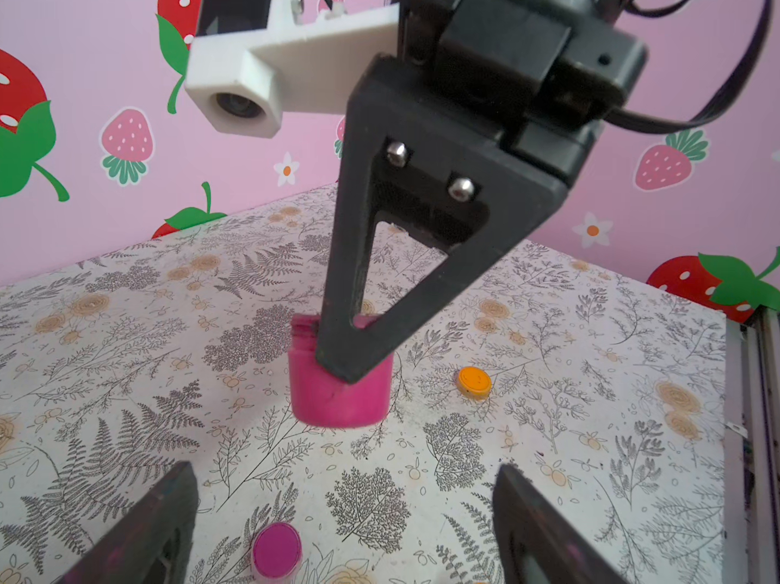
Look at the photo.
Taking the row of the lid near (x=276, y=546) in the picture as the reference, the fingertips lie above it.
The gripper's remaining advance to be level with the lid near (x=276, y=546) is 7.4 centimetres.
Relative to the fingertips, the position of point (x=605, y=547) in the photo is lower.
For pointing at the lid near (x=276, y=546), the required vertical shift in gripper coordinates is down.
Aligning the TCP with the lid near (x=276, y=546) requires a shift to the left.
